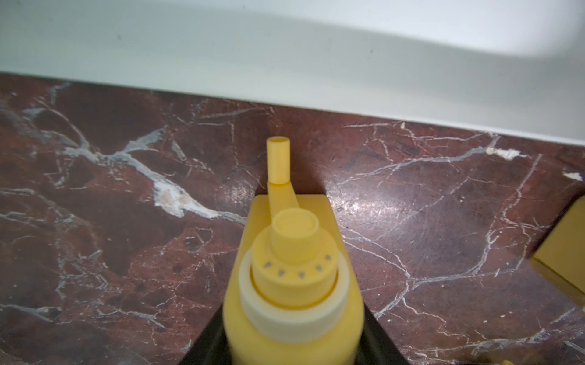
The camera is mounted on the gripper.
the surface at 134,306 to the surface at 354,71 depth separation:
7.0 cm
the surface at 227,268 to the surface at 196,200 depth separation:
2.5 cm
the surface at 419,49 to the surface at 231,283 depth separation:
2.3 cm
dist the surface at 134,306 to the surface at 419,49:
25.0 cm
